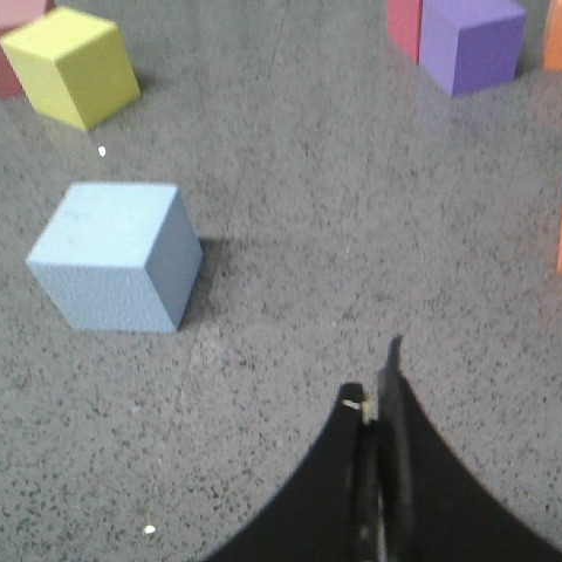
Query: Tell me the horizontal and vertical moves to align the end effector with the yellow cube seen at x=68, y=57.
Result: 21.5 cm left and 6.5 cm up, then it's aligned.
Query: In the direction the gripper is pointing, how far off is the yellow cube seen at x=68, y=57?
Result: 33.8 cm or so.
